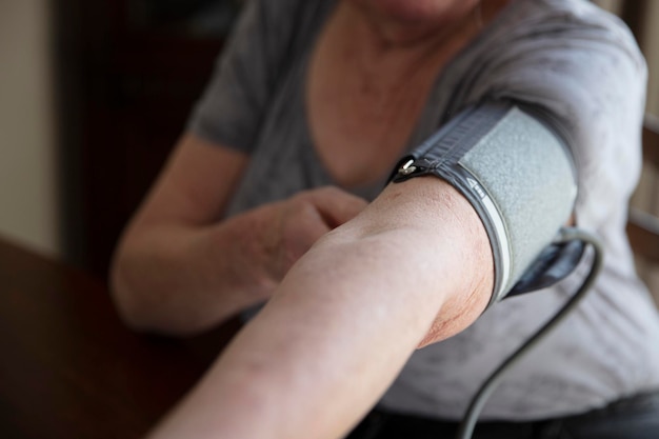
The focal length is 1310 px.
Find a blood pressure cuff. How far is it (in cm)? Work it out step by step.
Pixel: (507, 187)
Opposite edges: (465, 112), (558, 278)
Apparent span = √((558 − 465)² + (278 − 112)²) = 190 px
True span ≈ 13.0 cm
Depth = focal length × true span ÷ apparent span = 1310 × 13.0 ÷ 190 = 89.6 cm
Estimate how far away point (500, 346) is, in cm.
112.8
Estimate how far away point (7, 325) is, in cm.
127.9
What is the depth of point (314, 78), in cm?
129.7
